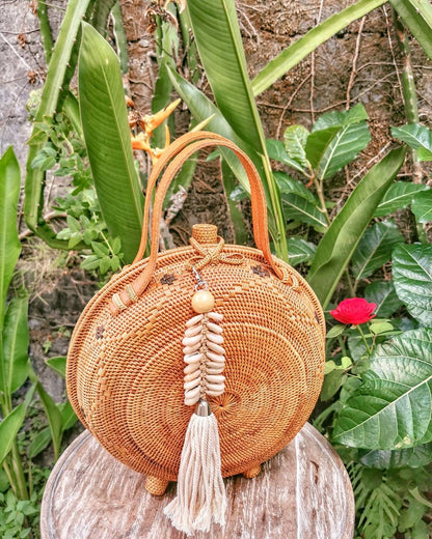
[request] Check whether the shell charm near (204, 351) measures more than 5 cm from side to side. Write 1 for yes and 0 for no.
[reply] 0
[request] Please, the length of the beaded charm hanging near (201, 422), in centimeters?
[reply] Approximately 20.2 cm
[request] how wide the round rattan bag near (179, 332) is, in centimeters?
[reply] Approximately 19.3 cm
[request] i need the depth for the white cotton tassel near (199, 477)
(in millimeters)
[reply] Approximately 460 mm
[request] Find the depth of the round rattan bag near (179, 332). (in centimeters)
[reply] Approximately 44.8 cm
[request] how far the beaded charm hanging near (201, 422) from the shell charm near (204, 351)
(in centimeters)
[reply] Approximately 5.5 cm
